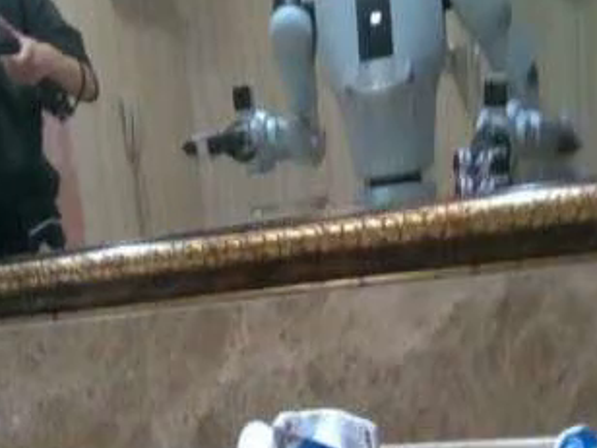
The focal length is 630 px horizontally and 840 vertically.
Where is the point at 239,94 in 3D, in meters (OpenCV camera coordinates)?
(-0.120, -0.201, 1.353)

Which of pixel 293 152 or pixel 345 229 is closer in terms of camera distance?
pixel 345 229

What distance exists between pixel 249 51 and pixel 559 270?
2.440 m

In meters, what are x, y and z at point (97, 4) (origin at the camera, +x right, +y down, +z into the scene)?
(-0.757, -0.621, 2.516)

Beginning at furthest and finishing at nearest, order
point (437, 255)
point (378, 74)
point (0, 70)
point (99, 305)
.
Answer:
point (0, 70) → point (378, 74) → point (99, 305) → point (437, 255)

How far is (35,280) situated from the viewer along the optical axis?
71.6 centimetres

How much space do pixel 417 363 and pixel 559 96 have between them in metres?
2.180

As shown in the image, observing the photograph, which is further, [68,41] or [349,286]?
[68,41]

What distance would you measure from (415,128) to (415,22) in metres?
0.163

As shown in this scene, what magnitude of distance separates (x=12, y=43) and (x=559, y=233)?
1496 mm

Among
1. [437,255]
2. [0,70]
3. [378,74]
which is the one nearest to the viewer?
[437,255]

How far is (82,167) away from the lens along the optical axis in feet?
7.556

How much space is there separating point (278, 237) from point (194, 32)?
2.462 m

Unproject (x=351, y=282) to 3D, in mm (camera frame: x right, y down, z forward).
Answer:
(53, 43, 610)

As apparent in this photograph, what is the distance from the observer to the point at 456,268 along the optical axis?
1.889 feet

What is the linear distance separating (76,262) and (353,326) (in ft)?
0.982

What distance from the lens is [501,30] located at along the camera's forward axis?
1.300 meters

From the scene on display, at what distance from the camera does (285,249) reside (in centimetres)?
62.0

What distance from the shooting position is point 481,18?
1306mm

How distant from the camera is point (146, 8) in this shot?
9.277 feet

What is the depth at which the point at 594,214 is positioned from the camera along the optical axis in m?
0.526

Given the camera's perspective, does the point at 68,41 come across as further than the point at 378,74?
Yes

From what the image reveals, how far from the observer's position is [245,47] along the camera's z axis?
2874 millimetres
